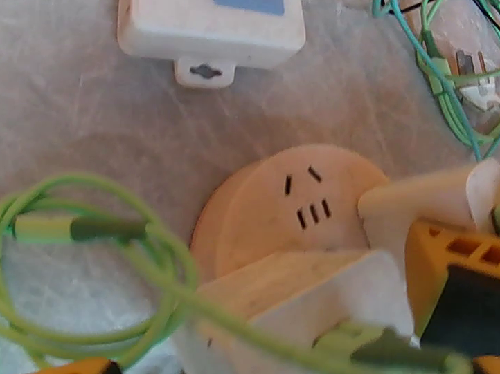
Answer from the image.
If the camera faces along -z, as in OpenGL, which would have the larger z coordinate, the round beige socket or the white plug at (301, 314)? the white plug
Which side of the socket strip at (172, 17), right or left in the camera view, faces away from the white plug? left
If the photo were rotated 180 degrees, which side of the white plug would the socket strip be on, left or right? right
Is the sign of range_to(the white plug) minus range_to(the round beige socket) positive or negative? negative
